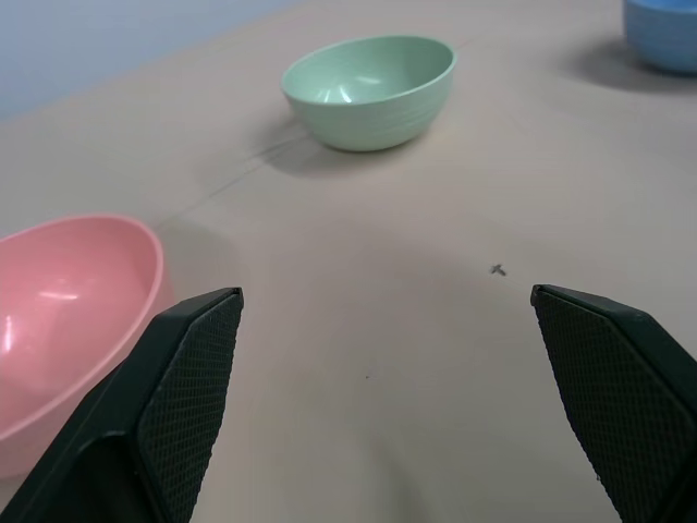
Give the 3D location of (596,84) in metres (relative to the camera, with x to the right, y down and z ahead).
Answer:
(0.207, -0.150, 0.355)

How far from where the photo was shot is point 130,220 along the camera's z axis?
0.231m

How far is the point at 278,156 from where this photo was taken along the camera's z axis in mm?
353

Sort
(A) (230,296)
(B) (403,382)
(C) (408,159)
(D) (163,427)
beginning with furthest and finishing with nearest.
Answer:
(C) (408,159), (B) (403,382), (A) (230,296), (D) (163,427)

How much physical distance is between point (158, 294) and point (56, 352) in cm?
8.1

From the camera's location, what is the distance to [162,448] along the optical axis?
61mm

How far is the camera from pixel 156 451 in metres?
0.059

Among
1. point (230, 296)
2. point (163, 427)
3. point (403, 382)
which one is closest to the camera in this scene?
point (163, 427)

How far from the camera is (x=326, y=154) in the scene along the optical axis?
0.342 metres

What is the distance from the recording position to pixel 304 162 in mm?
339

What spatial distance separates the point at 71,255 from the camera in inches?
9.45

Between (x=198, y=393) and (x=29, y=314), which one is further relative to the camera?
(x=29, y=314)

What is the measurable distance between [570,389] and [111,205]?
355 mm

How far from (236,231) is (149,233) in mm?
76

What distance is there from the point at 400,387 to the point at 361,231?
0.113m

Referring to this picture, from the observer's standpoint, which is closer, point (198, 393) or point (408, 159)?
point (198, 393)

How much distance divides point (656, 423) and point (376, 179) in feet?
0.849

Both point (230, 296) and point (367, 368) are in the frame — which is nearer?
point (230, 296)

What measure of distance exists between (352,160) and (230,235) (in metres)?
0.109

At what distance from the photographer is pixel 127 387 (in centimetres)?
6.0

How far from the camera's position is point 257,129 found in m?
0.394

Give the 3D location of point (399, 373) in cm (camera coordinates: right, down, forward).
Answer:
(2.2, 4.9, 19.1)

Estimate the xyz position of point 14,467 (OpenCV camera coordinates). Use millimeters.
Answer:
(-124, 77, 158)
